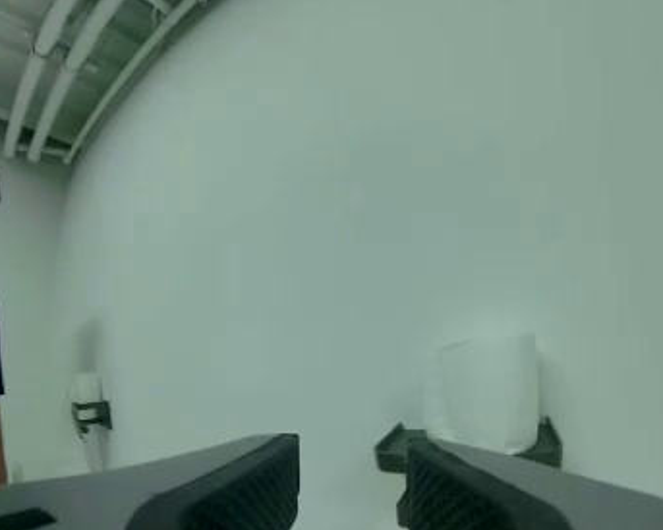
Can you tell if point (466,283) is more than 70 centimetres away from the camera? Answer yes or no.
no
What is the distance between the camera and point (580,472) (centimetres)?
20.4 centimetres
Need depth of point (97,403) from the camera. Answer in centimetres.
76.8 centimetres
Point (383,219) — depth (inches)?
15.2 inches
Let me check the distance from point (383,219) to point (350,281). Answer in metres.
0.094 metres
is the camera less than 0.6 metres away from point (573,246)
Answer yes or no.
yes
